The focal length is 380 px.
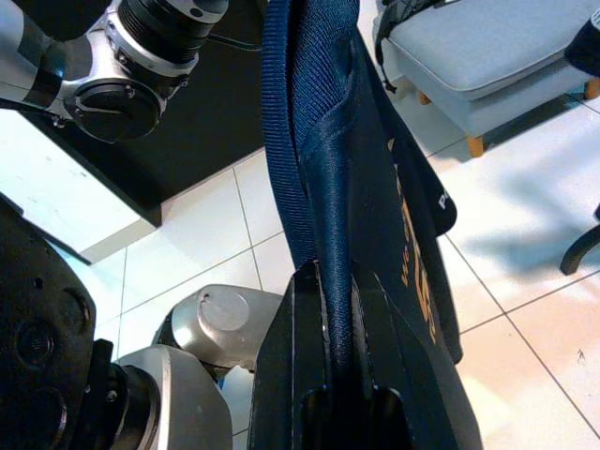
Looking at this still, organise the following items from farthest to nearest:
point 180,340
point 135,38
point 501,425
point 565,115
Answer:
point 565,115, point 501,425, point 180,340, point 135,38

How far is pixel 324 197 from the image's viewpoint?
0.086 meters

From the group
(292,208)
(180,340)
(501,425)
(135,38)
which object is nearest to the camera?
(292,208)

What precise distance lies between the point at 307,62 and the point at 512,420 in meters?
0.912

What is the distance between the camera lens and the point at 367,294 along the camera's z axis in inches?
3.05

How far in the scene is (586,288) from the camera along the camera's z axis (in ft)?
2.766

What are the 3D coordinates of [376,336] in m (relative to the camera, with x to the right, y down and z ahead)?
(0.014, 0.021, 0.069)

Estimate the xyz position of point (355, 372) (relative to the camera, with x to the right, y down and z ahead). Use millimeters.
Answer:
(11, 29, 71)

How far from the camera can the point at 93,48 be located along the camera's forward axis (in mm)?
276

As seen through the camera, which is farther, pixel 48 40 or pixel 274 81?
pixel 48 40

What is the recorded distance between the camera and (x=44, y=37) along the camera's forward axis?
27.2 cm

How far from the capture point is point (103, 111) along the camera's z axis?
11.50 inches

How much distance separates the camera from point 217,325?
1.230ft

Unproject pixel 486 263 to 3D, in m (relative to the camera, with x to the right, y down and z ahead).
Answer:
(0.482, 0.114, 0.956)

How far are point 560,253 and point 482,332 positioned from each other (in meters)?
0.275

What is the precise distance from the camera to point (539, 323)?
2.756 ft

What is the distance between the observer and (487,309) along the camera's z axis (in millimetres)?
896

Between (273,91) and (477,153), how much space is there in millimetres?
1200

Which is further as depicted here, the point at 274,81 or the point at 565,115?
the point at 565,115

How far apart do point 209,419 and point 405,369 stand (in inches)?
11.23

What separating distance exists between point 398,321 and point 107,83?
0.288m
